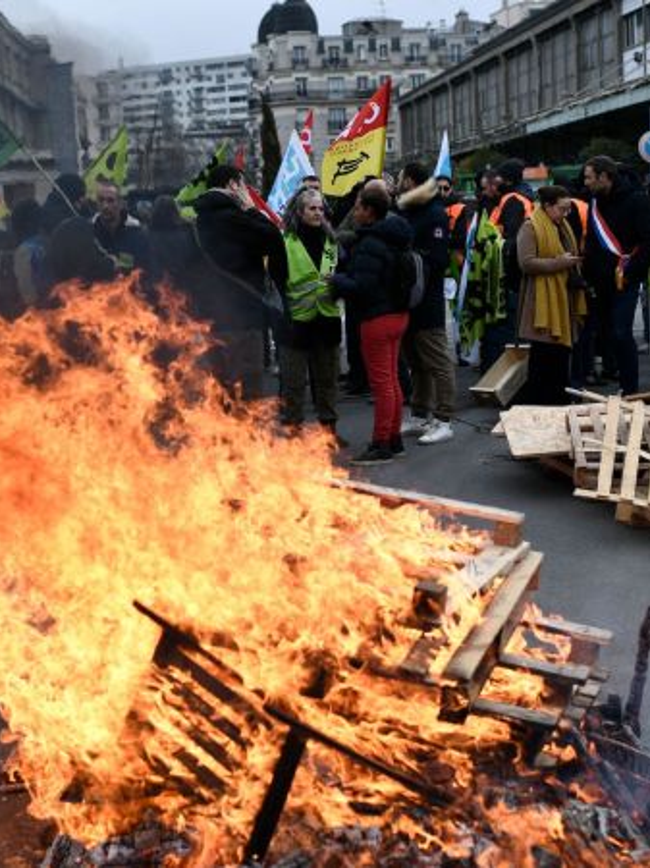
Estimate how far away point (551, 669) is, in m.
3.699
